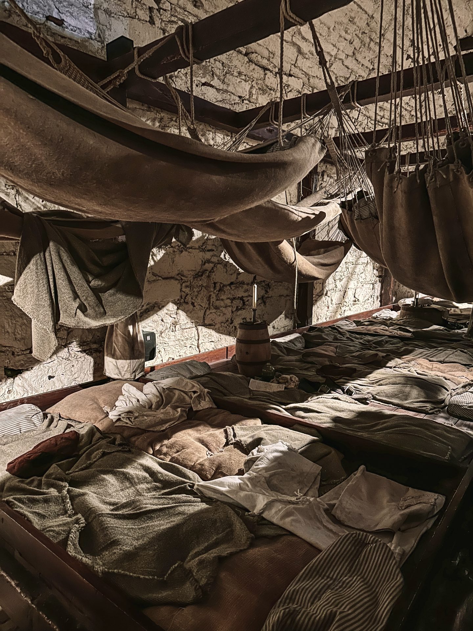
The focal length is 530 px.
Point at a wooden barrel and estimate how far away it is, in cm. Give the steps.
Location: (252, 348)
Edges: (250, 376), (255, 322)
Apparent span = sqrt((255 - 250)^2 + (376 - 322)^2) = 54 px
True span ≈ 28.7 cm
Depth = focal length * true span / apparent span = 530 * 28.7 / 54 = 281.7 cm
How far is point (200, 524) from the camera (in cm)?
166.4
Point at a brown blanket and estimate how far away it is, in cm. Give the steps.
Location: (193, 442)
Edges: (103, 430), (246, 455)
Apparent span = sqrt((246 - 103)^2 + (455 - 430)^2) = 145 px
True span ≈ 57.2 cm
Depth = focal length * true span / apparent span = 530 * 57.2 / 145 = 209.1 cm
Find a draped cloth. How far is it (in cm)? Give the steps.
Location: (80, 277)
Edges: (15, 303), (175, 233)
Apparent span = sqrt((175 - 15)^2 + (303 - 233)^2) = 175 px
True span ≈ 73.7 cm
Depth = focal length * true span / apparent span = 530 * 73.7 / 175 = 223.2 cm
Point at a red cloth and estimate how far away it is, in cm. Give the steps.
Location: (44, 455)
Edges: (11, 473), (78, 436)
Apparent span = sqrt((78 - 11)^2 + (473 - 436)^2) = 77 px
True span ≈ 28.5 cm
Depth = focal length * true span / apparent span = 530 * 28.5 / 77 = 196.2 cm
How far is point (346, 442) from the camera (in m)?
2.084
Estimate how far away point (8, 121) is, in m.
1.177
